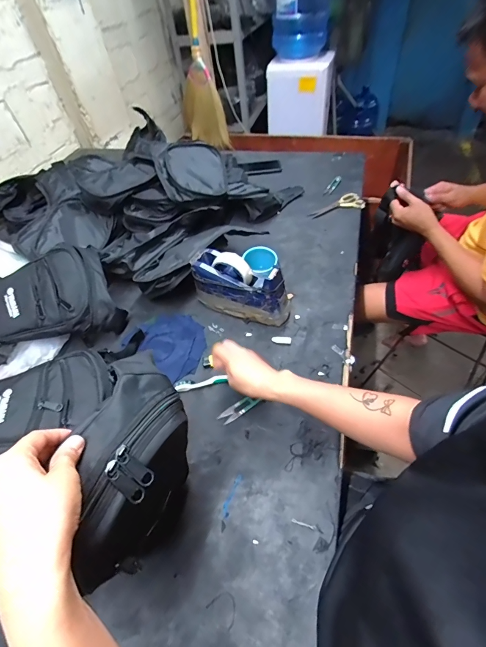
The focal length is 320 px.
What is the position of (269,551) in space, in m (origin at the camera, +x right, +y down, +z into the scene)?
(0.034, 0.300, 0.425)

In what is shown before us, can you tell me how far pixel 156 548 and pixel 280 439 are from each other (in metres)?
0.229

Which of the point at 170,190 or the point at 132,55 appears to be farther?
the point at 132,55

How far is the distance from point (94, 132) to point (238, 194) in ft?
3.087

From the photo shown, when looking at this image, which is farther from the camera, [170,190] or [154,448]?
[170,190]

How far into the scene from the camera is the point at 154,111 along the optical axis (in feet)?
6.096

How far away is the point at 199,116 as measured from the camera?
1770 millimetres

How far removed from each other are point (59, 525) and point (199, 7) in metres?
1.972

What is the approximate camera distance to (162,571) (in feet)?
1.386

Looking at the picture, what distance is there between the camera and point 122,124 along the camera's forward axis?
5.053ft

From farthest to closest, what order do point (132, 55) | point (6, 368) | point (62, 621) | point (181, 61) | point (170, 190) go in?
point (181, 61)
point (132, 55)
point (170, 190)
point (6, 368)
point (62, 621)

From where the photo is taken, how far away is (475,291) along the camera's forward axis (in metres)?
0.840

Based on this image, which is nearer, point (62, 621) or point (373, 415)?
point (62, 621)

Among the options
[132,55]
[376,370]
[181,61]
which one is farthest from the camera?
[181,61]

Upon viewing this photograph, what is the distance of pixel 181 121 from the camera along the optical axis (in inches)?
82.07

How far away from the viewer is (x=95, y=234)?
86.1cm

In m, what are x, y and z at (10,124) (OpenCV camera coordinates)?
(-0.824, -0.709, 1.148)

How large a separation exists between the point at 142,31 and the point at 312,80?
923 mm

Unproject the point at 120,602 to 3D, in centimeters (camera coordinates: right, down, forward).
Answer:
(-15.2, 34.6, 40.0)

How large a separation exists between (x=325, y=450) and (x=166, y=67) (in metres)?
2.243

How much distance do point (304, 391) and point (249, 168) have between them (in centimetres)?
99.8

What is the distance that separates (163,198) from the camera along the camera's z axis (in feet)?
2.741

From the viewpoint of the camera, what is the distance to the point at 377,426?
415 mm
